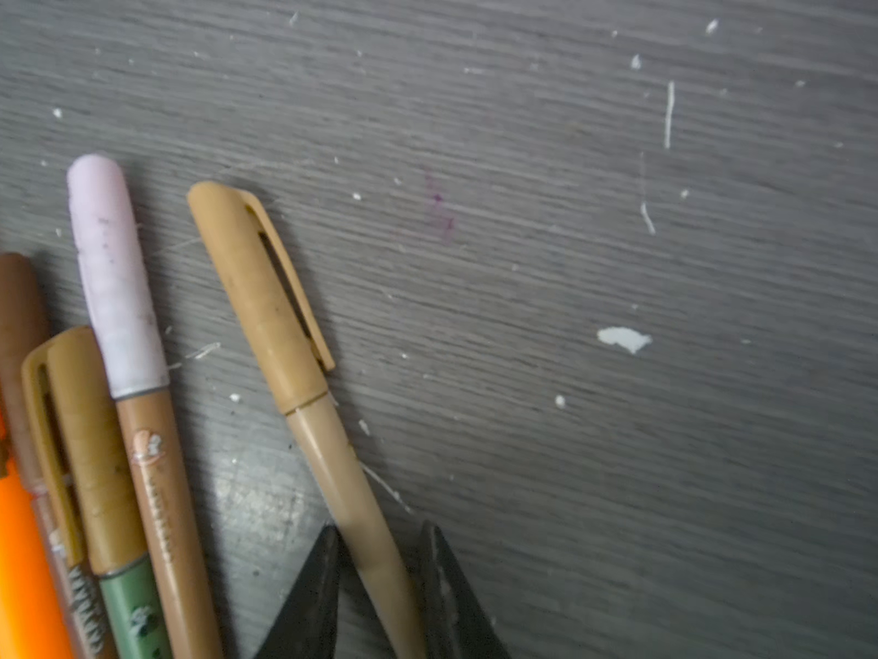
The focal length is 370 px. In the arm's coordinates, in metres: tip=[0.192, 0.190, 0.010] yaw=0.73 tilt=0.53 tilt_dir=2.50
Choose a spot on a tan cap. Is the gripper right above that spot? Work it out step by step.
Tan cap: at (64, 376)
Where the gripper would land: (381, 543)
Offset right in the image ≈ -0.077 m
Offset up in the image ≈ 0.040 m
Image right, in the arm's axes = (cos(yaw), sin(yaw)) = (cos(0.73), sin(0.73)) = (0.745, 0.667)
Image up, in the arm's axes = (-sin(yaw), cos(yaw)) = (-0.667, 0.745)
Move = offset right * image right + offset up * image up = -0.077 * (0.745, 0.667) + 0.040 * (-0.667, 0.745) = (-0.084, -0.022) m
Target = tip + move = (0.192, 0.190) + (-0.084, -0.022) = (0.108, 0.168) m
Distance to move = sqrt((-0.084)^2 + (-0.022)^2) = 0.087 m
Lined up (within 0.02 m)? 0.087 >= 0.02, so no
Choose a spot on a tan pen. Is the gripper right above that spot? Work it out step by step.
Tan pen: at (232, 221)
Where the gripper would land: (381, 543)
Offset right in the image ≈ -0.037 m
Offset up in the image ≈ 0.076 m
Image right, in the arm's axes = (cos(yaw), sin(yaw)) = (cos(0.73), sin(0.73)) = (0.745, 0.667)
Image up, in the arm's axes = (-sin(yaw), cos(yaw)) = (-0.667, 0.745)
Move = offset right * image right + offset up * image up = -0.037 * (0.745, 0.667) + 0.076 * (-0.667, 0.745) = (-0.078, 0.032) m
Target = tip + move = (0.192, 0.190) + (-0.078, 0.032) = (0.114, 0.222) m
Distance to move = sqrt((-0.078)^2 + 0.032^2) = 0.084 m
Lined up (within 0.02 m)? 0.084 >= 0.02, so no
